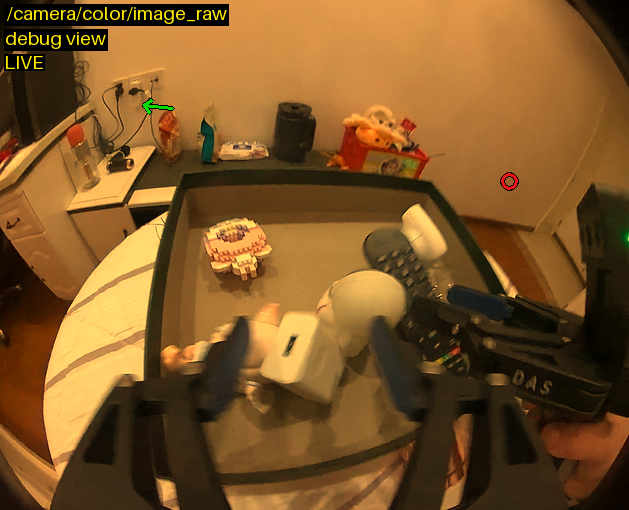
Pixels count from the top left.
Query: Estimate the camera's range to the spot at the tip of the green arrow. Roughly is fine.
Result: Around 0.67 m.
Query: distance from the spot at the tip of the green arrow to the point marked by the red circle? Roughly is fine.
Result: Looks like 2.34 m.
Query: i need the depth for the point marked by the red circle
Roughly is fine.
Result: Somewhere near 1.34 m.
